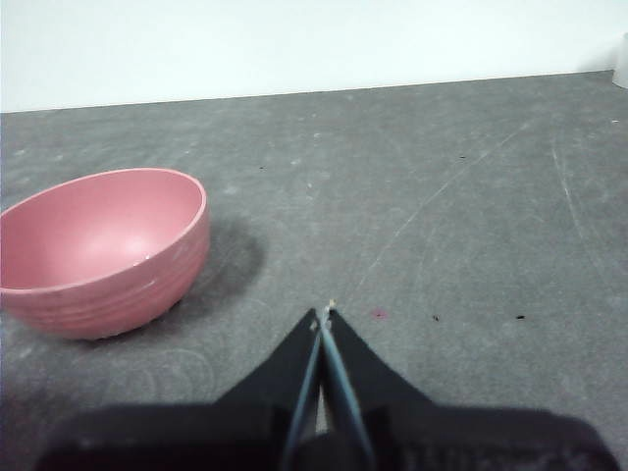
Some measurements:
1. What's the camera's distance to point 367,294?
I'd say 31.3 centimetres.
2. Depth to point 228,111, please.
I'd estimate 69.4 centimetres.
3. Next: point 437,326 or the red bowl located at 99,250, which is closer to the camera?
Point 437,326, I think.
